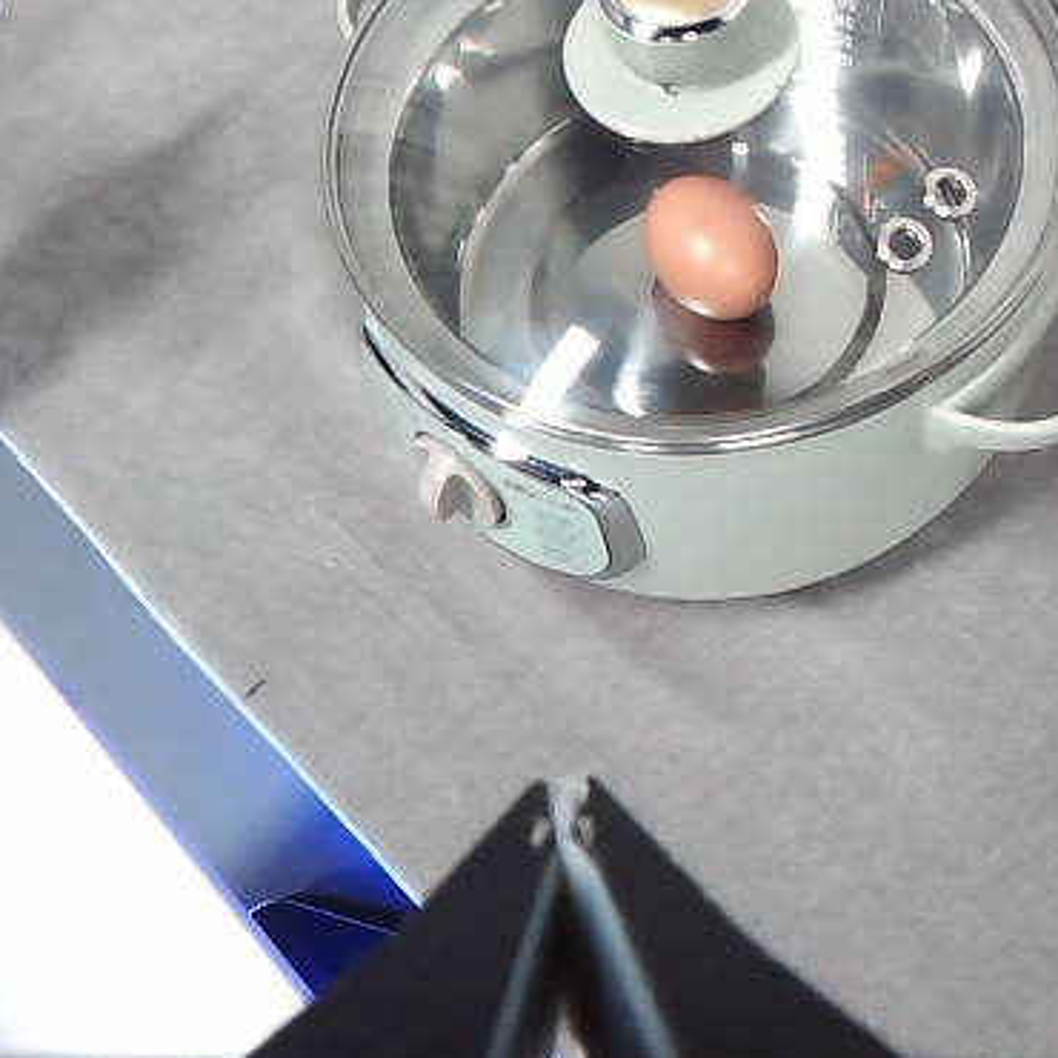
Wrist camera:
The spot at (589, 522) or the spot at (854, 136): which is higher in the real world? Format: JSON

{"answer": "spot at (589, 522)"}

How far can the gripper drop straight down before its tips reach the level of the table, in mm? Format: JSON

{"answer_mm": 328}

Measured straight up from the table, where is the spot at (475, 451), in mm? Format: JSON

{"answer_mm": 107}

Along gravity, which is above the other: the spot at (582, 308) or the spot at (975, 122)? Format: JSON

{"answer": "spot at (975, 122)"}

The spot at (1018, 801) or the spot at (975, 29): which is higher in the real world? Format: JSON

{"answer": "spot at (975, 29)"}

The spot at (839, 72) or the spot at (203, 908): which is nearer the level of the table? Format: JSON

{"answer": "spot at (203, 908)"}

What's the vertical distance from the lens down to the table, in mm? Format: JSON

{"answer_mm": 460}

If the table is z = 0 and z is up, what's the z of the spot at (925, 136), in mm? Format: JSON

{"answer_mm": 80}

